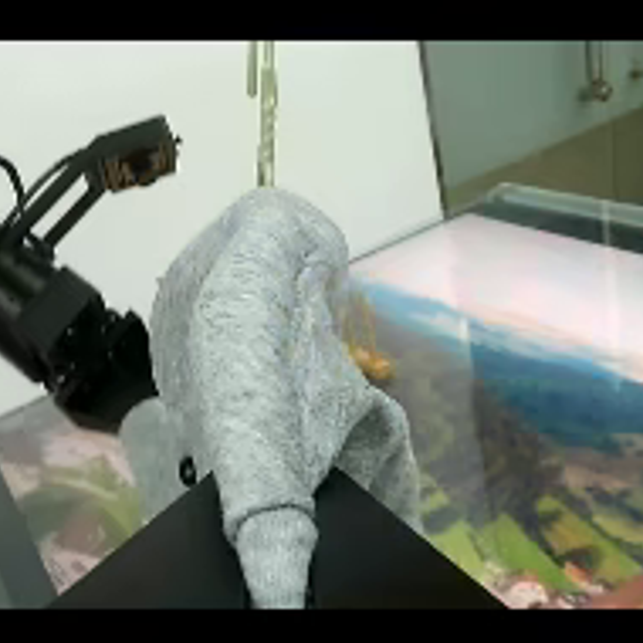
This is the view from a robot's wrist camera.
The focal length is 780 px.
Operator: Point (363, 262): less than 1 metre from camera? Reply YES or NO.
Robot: NO
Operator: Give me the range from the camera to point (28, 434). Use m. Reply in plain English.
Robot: 1.001 metres or so.
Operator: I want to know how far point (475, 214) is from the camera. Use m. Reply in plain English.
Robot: Roughly 1.475 metres.
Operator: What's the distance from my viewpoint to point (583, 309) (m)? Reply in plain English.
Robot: 1.031 metres or so.
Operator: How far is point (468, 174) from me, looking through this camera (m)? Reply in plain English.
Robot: I'd estimate 2.374 metres.
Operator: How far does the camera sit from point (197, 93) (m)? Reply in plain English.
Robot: 1.126 metres or so.
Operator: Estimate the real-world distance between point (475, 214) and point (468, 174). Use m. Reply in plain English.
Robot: About 0.943 metres, straight-line.
